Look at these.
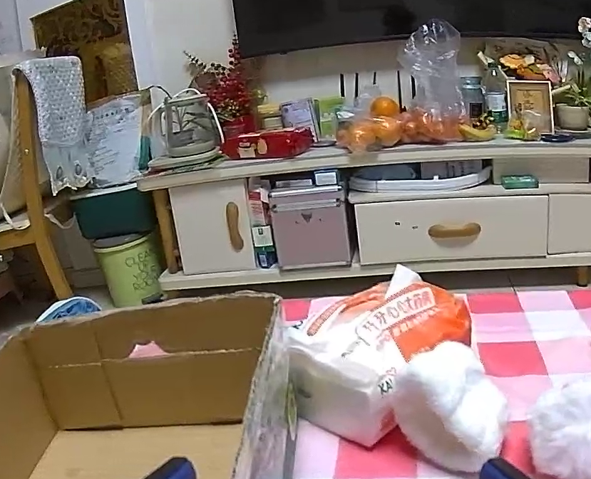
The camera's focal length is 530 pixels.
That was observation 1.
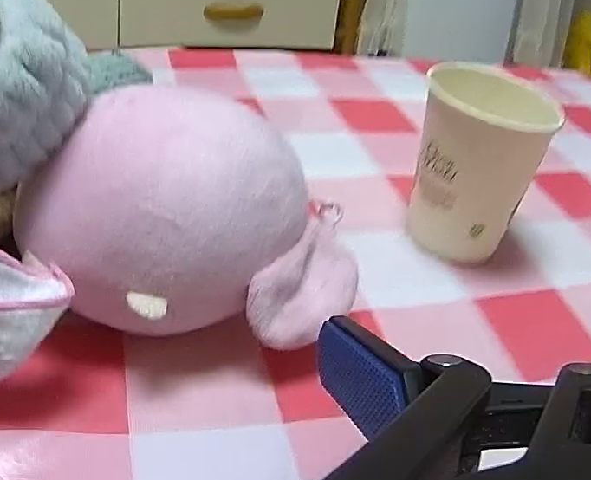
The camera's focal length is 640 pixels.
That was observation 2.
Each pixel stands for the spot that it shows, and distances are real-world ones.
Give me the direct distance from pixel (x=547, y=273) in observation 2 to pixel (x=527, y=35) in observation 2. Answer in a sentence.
Pixel (x=547, y=273) in observation 2 and pixel (x=527, y=35) in observation 2 are 1.10 meters apart.

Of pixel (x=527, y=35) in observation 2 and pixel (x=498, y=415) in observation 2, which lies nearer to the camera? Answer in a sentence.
Comparing pixel (x=527, y=35) in observation 2 and pixel (x=498, y=415) in observation 2, the smaller distance from the camera belongs to pixel (x=498, y=415) in observation 2.

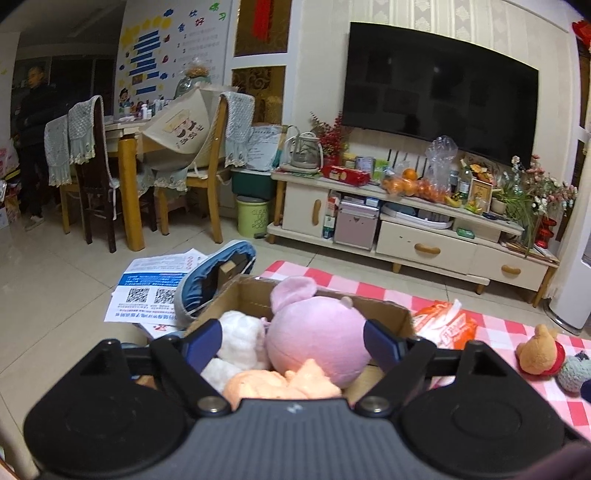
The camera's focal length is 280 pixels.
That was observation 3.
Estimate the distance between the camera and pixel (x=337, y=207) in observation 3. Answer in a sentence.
Along the camera's viewing axis, pixel (x=337, y=207) in observation 3 is 1.34 meters out.

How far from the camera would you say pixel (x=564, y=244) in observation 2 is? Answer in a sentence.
Pixel (x=564, y=244) in observation 2 sits 0.35 meters from the camera.

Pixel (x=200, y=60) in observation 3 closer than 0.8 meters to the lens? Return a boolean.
False

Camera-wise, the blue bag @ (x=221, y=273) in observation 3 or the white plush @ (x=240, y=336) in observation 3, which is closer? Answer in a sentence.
Of the blue bag @ (x=221, y=273) in observation 3 and the white plush @ (x=240, y=336) in observation 3, the shallower in depth is the white plush.

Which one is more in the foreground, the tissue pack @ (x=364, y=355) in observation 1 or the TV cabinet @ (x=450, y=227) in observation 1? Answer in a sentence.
In the depth comparison of the tissue pack @ (x=364, y=355) in observation 1 and the TV cabinet @ (x=450, y=227) in observation 1, the closer one is the tissue pack.

